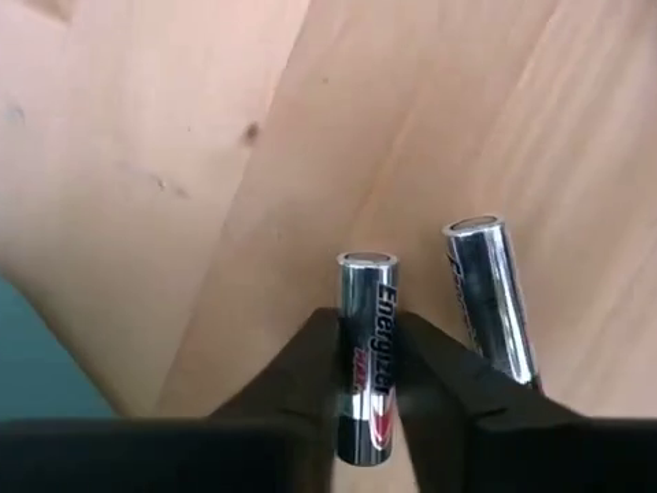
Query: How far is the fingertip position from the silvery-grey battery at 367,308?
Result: roughly 0.02 metres
